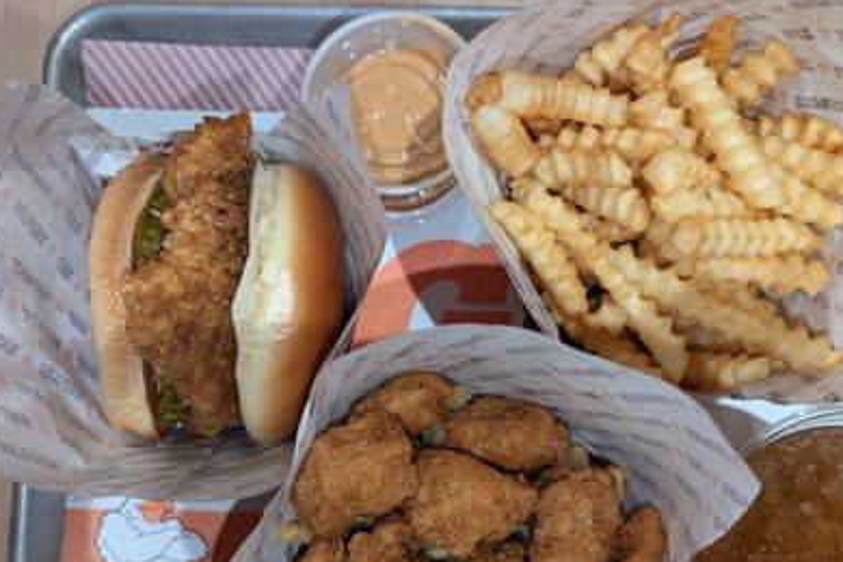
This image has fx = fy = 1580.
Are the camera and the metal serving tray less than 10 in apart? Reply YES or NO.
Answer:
NO.
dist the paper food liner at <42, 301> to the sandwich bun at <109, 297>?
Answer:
Between the paper food liner at <42, 301> and the sandwich bun at <109, 297>, the distance is 1.3 in.
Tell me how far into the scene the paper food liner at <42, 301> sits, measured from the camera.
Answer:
The paper food liner at <42, 301> appears at a camera distance of 22.3 in.
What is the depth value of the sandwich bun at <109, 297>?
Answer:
The image puts the sandwich bun at <109, 297> at a depth of 21.5 in.
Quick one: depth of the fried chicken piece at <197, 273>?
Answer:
The z-distance from the camera to the fried chicken piece at <197, 273> is 21.2 in.
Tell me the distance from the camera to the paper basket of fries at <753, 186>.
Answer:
The z-distance from the camera to the paper basket of fries at <753, 186> is 20.8 in.
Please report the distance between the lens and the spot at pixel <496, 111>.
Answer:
The spot at pixel <496, 111> lies at roughly 20.6 in from the camera.
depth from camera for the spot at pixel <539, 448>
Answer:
The camera is separated from the spot at pixel <539, 448> by 21.4 in.
